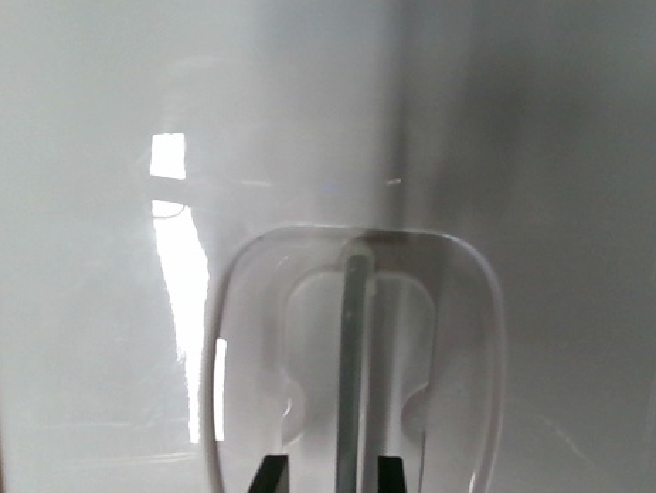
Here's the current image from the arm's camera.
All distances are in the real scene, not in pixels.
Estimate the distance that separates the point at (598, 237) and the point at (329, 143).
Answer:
97mm
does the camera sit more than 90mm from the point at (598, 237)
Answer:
yes
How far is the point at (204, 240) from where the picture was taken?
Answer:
185mm
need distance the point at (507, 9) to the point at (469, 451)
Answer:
150mm
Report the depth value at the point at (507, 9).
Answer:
171mm
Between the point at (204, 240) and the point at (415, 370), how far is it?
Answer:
83mm
